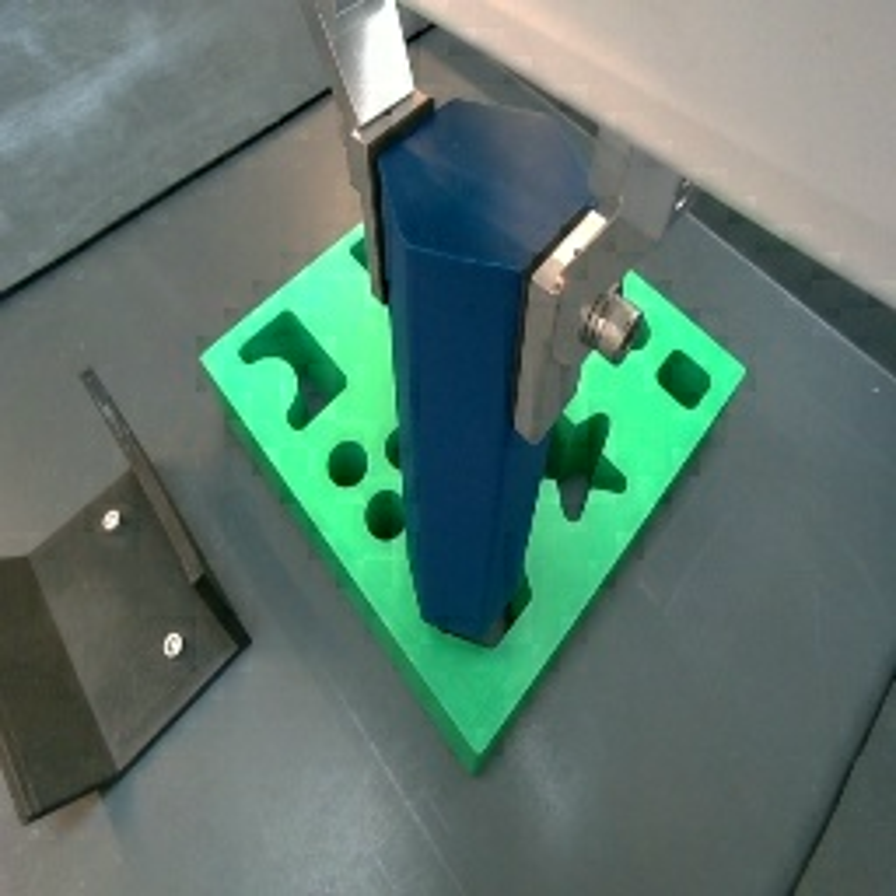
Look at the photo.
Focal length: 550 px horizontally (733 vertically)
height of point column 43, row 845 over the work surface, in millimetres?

0 mm

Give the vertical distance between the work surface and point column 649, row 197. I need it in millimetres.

241 mm

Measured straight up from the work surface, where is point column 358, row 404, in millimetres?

49 mm

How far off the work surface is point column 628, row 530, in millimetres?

48 mm

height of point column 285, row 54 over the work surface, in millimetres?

29 mm

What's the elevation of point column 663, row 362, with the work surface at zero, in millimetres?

48 mm

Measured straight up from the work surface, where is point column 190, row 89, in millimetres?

36 mm

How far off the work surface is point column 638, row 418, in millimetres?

48 mm

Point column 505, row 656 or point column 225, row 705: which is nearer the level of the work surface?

Point column 225, row 705

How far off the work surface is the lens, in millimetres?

301 mm

